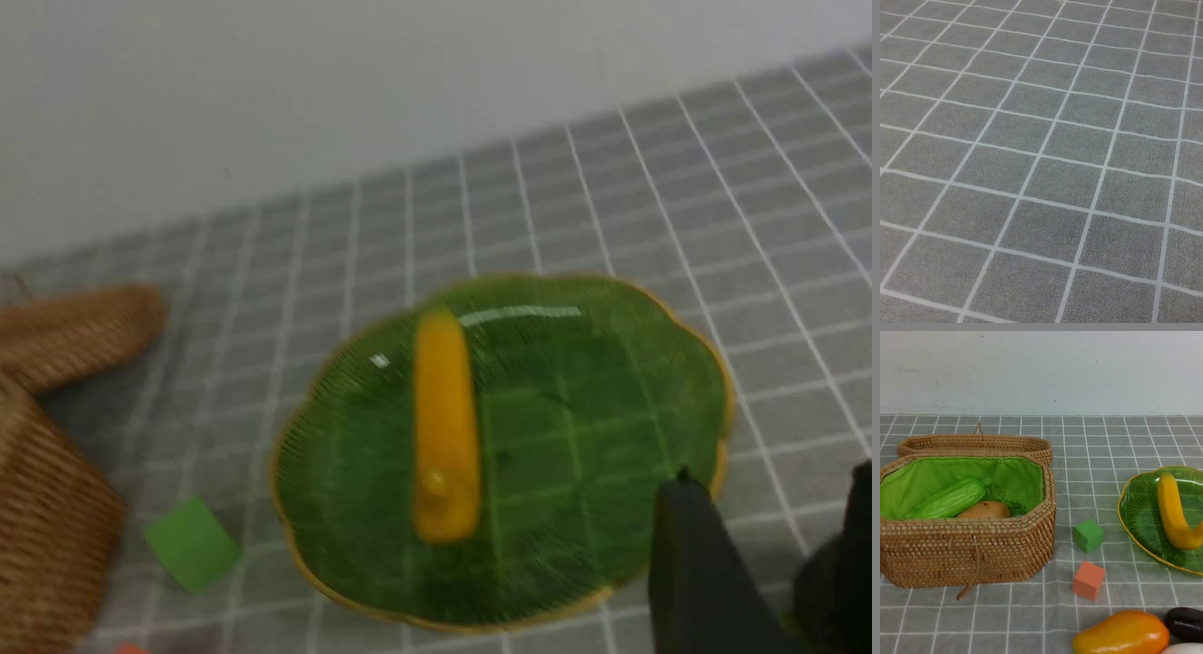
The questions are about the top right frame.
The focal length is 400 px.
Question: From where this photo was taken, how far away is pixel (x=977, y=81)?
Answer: about 0.361 m

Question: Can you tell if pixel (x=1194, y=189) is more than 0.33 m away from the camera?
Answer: no

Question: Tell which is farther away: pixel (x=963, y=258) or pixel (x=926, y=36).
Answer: pixel (x=926, y=36)

